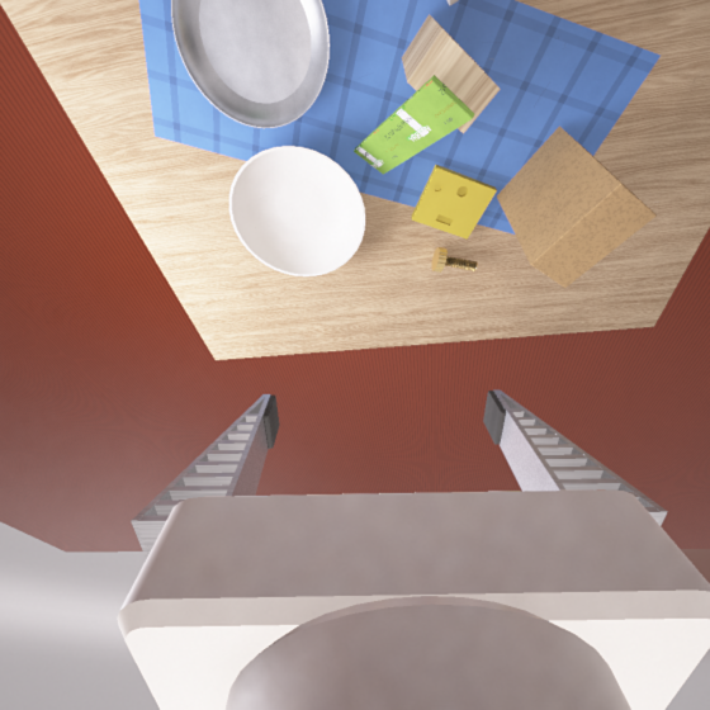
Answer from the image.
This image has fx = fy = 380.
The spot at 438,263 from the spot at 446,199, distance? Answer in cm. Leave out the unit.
9.3
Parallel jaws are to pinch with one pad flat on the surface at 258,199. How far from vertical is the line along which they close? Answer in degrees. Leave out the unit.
30
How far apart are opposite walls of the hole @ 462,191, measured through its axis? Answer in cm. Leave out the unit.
1.5
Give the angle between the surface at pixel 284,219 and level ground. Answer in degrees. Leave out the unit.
1
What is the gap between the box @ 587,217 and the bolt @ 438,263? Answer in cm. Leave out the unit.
8.9
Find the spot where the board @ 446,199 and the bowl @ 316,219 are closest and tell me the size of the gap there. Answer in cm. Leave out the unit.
7.7
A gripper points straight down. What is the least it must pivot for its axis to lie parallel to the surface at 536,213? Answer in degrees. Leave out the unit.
0
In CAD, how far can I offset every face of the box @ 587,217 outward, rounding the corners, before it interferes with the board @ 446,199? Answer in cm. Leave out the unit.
0.9
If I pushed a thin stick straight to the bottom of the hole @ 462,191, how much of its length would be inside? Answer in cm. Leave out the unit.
0.6
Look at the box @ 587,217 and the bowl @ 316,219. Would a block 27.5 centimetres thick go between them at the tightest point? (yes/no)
no
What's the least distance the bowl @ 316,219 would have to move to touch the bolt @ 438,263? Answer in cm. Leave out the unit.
12.5
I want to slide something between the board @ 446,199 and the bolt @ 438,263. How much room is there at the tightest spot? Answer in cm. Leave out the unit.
2.4
